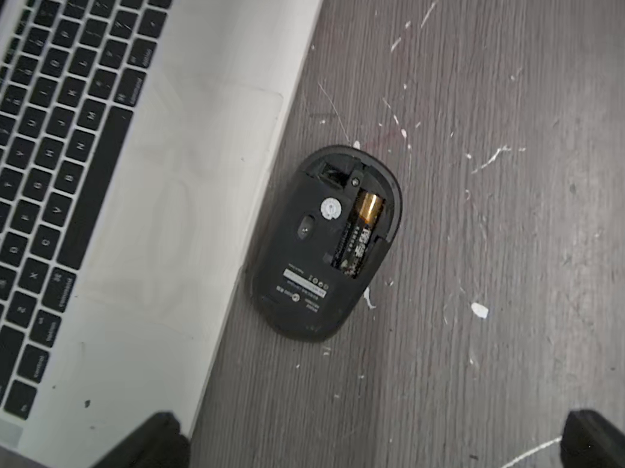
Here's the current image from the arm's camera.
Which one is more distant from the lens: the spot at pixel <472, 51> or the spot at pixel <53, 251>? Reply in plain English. Seen from the camera, of the spot at pixel <472, 51> and the spot at pixel <53, 251> the further one is the spot at pixel <53, 251>.
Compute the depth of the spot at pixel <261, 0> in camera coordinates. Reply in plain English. Relative to the camera, the spot at pixel <261, 0> sits at a depth of 24.5 cm.
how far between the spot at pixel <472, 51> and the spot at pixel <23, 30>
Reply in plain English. The 3D distance between the spot at pixel <472, 51> and the spot at pixel <23, 30> comes to 28.8 cm.
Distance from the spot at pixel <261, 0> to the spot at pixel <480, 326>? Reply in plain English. The spot at pixel <480, 326> and the spot at pixel <261, 0> are 21.9 cm apart.
